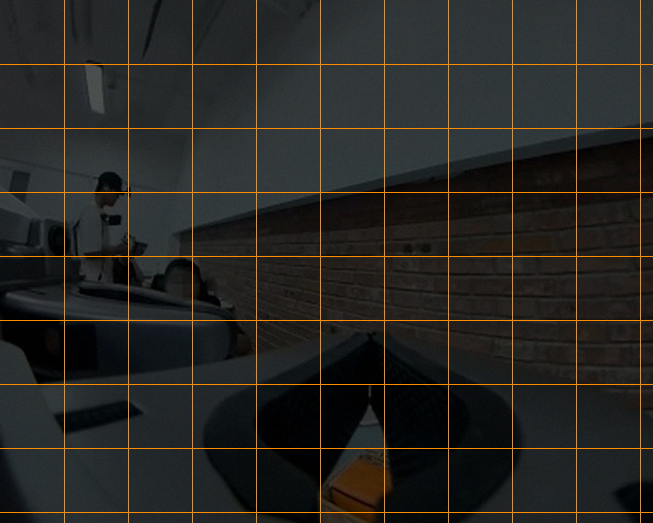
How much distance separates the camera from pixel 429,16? approximately 59.0 centimetres
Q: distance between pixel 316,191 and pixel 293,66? approximately 91.2 centimetres
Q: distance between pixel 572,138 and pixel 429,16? approximately 65.6 centimetres
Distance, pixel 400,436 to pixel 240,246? approximately 203.2 centimetres
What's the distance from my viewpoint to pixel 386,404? approximately 9.6 centimetres
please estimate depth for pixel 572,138 approximately 35.9 centimetres
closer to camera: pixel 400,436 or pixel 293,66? pixel 400,436
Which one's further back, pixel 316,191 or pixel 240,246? pixel 240,246
